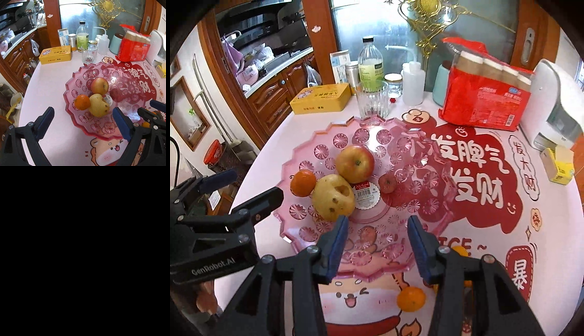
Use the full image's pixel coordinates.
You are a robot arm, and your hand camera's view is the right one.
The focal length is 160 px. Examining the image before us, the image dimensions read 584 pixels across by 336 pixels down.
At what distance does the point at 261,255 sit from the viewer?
8.69 inches

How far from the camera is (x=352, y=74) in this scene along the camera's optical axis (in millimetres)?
404

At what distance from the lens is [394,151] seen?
0.954 ft

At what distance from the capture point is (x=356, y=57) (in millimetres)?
418

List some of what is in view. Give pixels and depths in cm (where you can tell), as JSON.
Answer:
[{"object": "yellow pear", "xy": [333, 198], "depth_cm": 20.9}, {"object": "pink glass fruit bowl", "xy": [299, 234]}, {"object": "red-yellow apple", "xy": [355, 163], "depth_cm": 24.9}, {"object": "small dark red fruit", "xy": [388, 183], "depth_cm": 25.7}, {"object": "loose orange", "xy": [411, 299], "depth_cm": 15.9}]

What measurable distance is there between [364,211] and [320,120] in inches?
11.78

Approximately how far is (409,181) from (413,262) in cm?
14.4

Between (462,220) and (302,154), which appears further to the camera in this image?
(302,154)

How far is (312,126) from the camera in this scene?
1.311ft

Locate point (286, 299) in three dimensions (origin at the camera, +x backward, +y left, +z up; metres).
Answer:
(-0.179, 0.158, -0.212)

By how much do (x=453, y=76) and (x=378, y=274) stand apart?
39.3 cm

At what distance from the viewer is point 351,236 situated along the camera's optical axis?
0.240m

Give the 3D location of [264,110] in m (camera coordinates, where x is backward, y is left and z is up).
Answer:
(-0.945, 0.907, 0.535)

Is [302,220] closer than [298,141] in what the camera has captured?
Yes

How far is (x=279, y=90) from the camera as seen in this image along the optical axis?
3.405 feet

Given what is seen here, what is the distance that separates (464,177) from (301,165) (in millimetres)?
313

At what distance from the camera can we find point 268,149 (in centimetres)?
37.2

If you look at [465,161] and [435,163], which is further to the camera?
[465,161]
